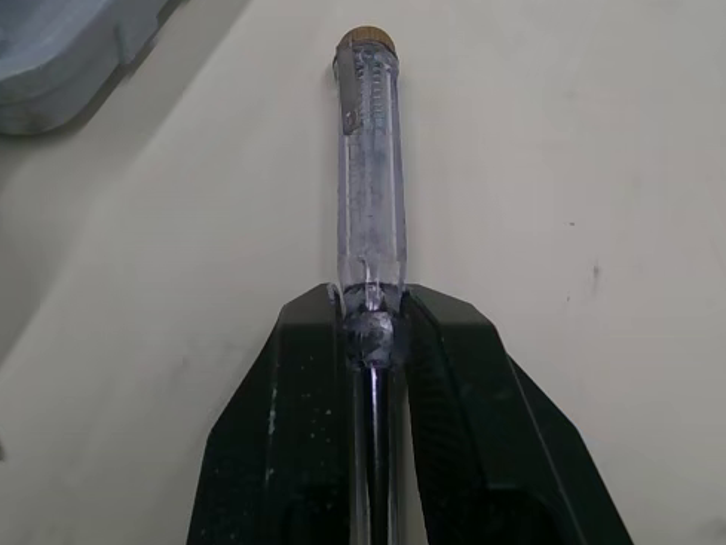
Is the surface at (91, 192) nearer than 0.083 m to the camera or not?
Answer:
no
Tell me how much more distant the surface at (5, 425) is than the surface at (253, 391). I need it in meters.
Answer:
0.021 m
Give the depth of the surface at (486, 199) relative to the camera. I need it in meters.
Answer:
0.122 m
